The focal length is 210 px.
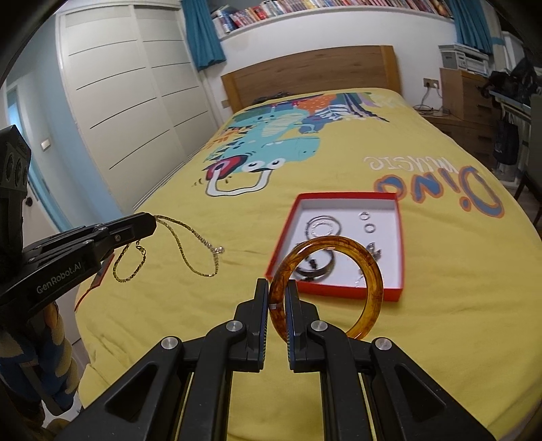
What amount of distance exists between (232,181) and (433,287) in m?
0.615

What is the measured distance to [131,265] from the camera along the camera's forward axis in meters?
0.505

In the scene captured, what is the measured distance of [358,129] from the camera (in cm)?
77.2

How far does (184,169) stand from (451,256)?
1152 millimetres

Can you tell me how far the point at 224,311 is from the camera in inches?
12.67

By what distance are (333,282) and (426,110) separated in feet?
6.000

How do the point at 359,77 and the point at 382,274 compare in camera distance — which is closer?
the point at 382,274

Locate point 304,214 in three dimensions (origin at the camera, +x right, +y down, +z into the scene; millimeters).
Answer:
(59, -36, 433)

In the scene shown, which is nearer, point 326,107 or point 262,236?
point 262,236

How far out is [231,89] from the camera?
1606 mm

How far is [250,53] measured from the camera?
4.511 feet

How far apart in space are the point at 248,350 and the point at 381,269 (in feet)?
0.934

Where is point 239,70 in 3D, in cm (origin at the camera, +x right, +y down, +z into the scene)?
(-33.5, -147.8, 147.4)

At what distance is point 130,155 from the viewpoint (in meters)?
1.037

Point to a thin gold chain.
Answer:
(190, 244)

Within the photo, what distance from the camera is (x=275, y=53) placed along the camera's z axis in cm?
133.4

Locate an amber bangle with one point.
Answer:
[369,267]

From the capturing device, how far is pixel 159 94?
3.817 feet

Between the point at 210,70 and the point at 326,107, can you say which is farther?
the point at 210,70
